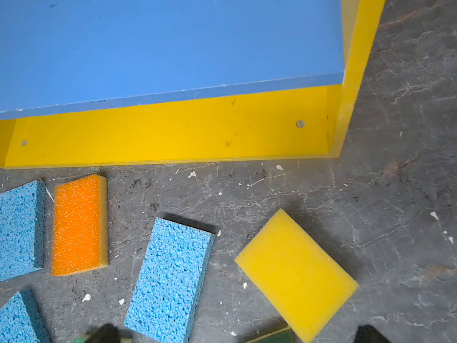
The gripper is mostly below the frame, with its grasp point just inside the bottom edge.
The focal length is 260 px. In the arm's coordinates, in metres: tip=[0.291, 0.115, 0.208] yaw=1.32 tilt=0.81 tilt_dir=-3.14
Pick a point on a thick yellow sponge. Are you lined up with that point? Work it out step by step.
Thick yellow sponge: at (292, 270)
Going straight down, the gripper lands at: (280, 296)
Error right in the picture ~ 0.013 m
Error up in the picture ~ 0.023 m
Picture right, in the arm's axes = (cos(yaw), sin(yaw)) = (cos(1.32), sin(1.32)) = (0.248, 0.969)
Picture up, in the arm's axes = (-sin(yaw), cos(yaw)) = (-0.969, 0.248)
Move = error right * picture right + error up * picture up = 0.013 * (0.248, 0.969) + 0.023 * (-0.969, 0.248) = (-0.019, 0.018) m
Target = tip + move = (0.291, 0.115) + (-0.019, 0.018) = (0.272, 0.133) m
Distance to move = sqrt((-0.019)**2 + 0.018**2) = 0.026 m
Lined up (within 0.02 m)? 0.026 >= 0.02, so no
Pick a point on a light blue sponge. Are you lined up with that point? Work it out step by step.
Light blue sponge: at (172, 274)
Going straight down, the gripper lands at: (280, 296)
Error right in the picture ~ -0.123 m
Error up in the picture ~ 0.020 m
Picture right, in the arm's axes = (cos(yaw), sin(yaw)) = (cos(1.32), sin(1.32)) = (0.248, 0.969)
Picture up, in the arm's axes = (-sin(yaw), cos(yaw)) = (-0.969, 0.248)
Move = error right * picture right + error up * picture up = -0.123 * (0.248, 0.969) + 0.020 * (-0.969, 0.248) = (-0.050, -0.114) m
Target = tip + move = (0.291, 0.115) + (-0.050, -0.114) = (0.241, 0.001) m
Distance to move = sqrt((-0.050)**2 + (-0.114)**2) = 0.124 m
Lined up (within 0.02 m)? 0.124 >= 0.02, so no
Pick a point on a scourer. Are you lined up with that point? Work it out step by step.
Scourer: at (19, 213)
Going straight down, the gripper lands at: (280, 296)
Error right in the picture ~ -0.370 m
Error up in the picture ~ 0.099 m
Picture right, in the arm's axes = (cos(yaw), sin(yaw)) = (cos(1.32), sin(1.32)) = (0.248, 0.969)
Picture up, in the arm's axes = (-sin(yaw), cos(yaw)) = (-0.969, 0.248)
Move = error right * picture right + error up * picture up = -0.370 * (0.248, 0.969) + 0.099 * (-0.969, 0.248) = (-0.188, -0.334) m
Target = tip + move = (0.291, 0.115) + (-0.188, -0.334) = (0.103, -0.219) m
Distance to move = sqrt((-0.188)**2 + (-0.334)**2) = 0.383 m
Lined up (within 0.02 m)? 0.383 >= 0.02, so no
